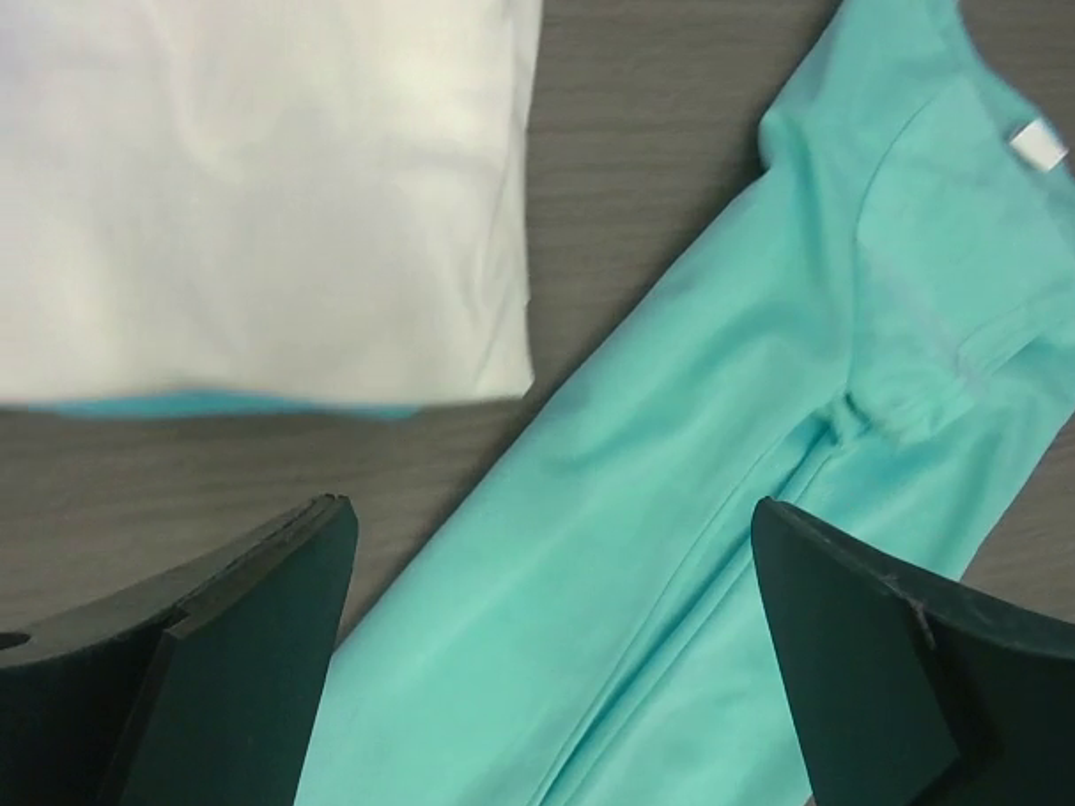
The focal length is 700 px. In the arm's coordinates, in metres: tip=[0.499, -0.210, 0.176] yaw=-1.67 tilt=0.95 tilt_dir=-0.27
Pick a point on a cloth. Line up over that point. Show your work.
Cloth: at (872, 346)
Where the gripper would land: (473, 489)
Gap right in the image ≈ 0.178 m
Gap up in the image ≈ 0.065 m
Image right, in the arm's axes = (cos(yaw), sin(yaw)) = (cos(-1.67), sin(-1.67)) = (-0.099, -0.995)
Image up, in the arm's axes = (-sin(yaw), cos(yaw)) = (0.995, -0.099)
Move = gap right × image right + gap up × image up = 0.178 × (-0.099, -0.995) + 0.065 × (0.995, -0.099) = (0.047, -0.184) m
Target = tip + move = (0.499, -0.210) + (0.047, -0.184) = (0.546, -0.394) m
Length of the move = √(0.047² + (-0.184)²) = 0.190 m
Lined up before the move (within 0.02 m)? 0.190 ≥ 0.02, so no
